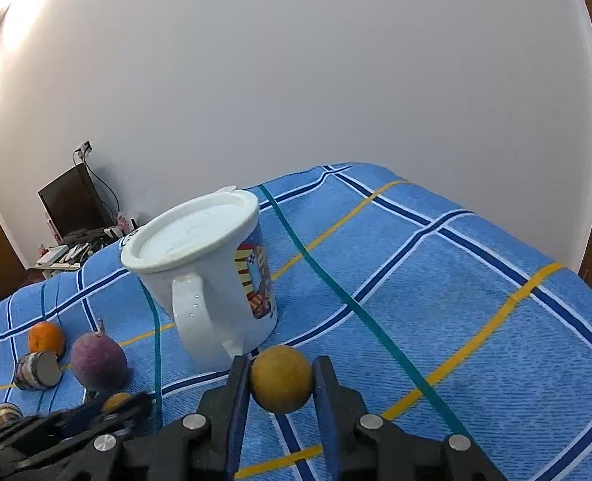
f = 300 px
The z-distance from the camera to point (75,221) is 1620 millimetres.
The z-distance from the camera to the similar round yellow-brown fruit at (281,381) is 102 millimetres.
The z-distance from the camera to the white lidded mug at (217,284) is 165 millimetres.
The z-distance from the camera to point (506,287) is 129 millimetres.
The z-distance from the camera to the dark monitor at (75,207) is 1544 millimetres.
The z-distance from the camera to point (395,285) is 182 millimetres.
